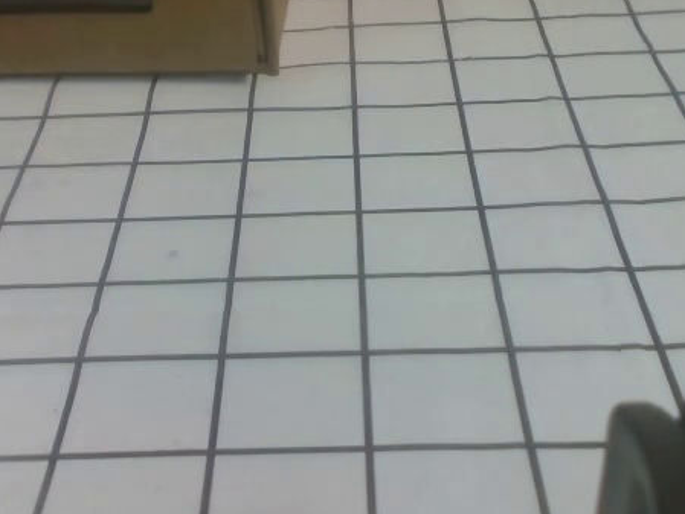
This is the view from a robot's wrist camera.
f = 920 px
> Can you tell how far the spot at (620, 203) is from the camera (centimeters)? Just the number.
36.9
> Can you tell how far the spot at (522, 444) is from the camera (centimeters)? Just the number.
27.9
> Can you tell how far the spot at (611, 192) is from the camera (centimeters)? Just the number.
37.5
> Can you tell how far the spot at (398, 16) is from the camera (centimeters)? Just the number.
49.8
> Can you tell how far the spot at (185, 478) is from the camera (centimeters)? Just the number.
27.1
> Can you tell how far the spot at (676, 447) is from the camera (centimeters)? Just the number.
9.9
